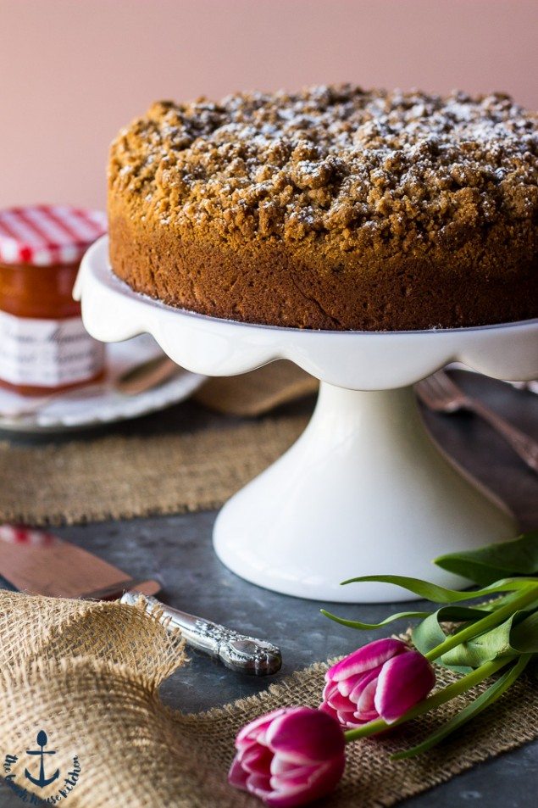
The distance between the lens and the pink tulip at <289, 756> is 67.6 cm.
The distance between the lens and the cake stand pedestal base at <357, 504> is 90.0 cm.
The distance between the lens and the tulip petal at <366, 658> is 73.3 cm.
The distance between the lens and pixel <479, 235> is 78.8 cm.
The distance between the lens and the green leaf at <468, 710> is 73.2 cm.
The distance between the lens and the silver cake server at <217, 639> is 80.4 cm.
